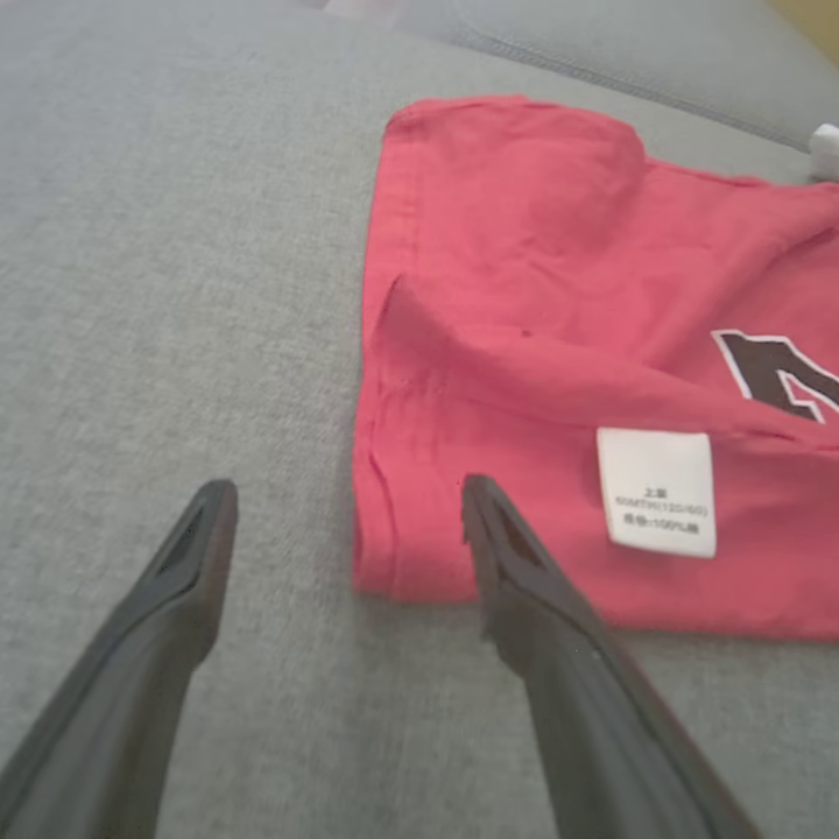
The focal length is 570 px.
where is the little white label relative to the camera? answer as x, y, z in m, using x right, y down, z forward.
[0.075, 0.004, 0.138]

